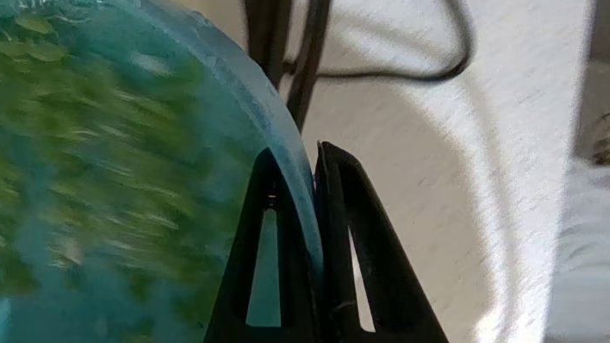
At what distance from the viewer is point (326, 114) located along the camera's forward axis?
40.5 centimetres

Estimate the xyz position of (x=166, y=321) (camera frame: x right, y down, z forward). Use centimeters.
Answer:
(-3.9, 4.2, 15.3)

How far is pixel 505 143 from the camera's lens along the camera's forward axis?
444 mm

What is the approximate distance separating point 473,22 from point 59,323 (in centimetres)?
37.9

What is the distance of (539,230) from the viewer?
1.477ft

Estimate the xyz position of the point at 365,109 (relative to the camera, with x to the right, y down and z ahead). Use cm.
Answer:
(4.3, -4.5, 41.4)

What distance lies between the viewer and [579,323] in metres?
0.729

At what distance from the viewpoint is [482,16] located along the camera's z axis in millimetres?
438

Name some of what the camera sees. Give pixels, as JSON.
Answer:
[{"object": "greens", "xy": [28, 156]}]

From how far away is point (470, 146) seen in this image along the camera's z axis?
436 millimetres

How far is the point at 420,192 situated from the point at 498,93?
3.92 inches

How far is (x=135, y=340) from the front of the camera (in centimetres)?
15.3

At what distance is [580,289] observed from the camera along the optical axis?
0.747m

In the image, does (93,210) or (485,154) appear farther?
(485,154)

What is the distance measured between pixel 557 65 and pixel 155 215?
39.8cm

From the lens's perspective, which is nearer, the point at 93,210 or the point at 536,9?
the point at 93,210

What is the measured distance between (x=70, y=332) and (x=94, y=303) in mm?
11
